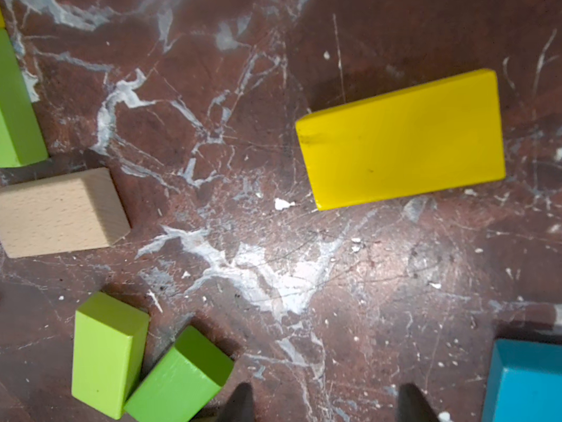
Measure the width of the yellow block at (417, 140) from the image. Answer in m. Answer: 0.030 metres.
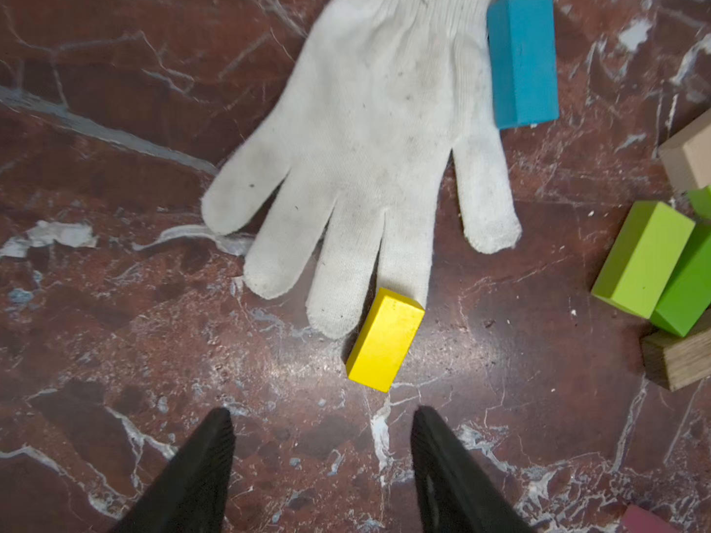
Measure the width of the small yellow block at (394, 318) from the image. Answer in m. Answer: 0.028 metres.
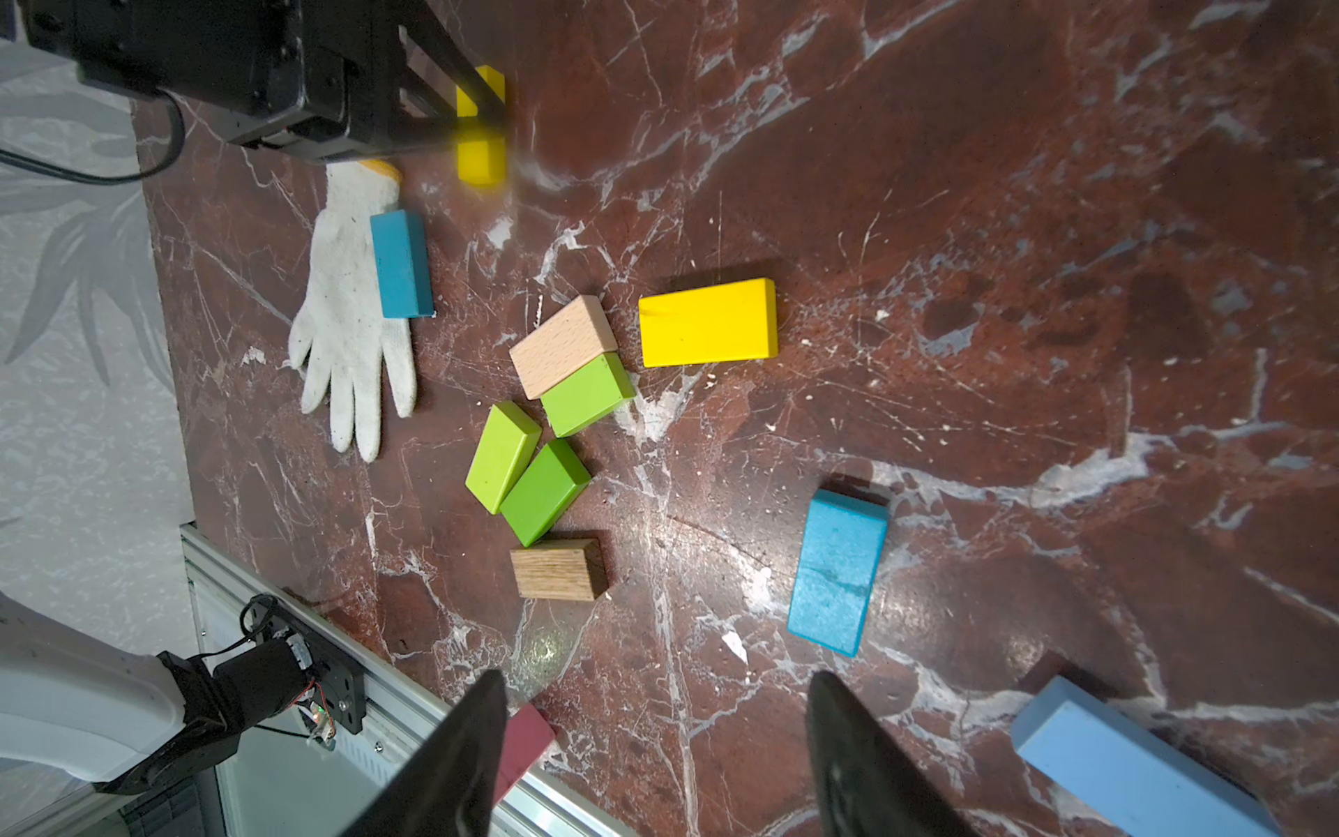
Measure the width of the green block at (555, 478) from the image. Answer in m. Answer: 0.032 metres.
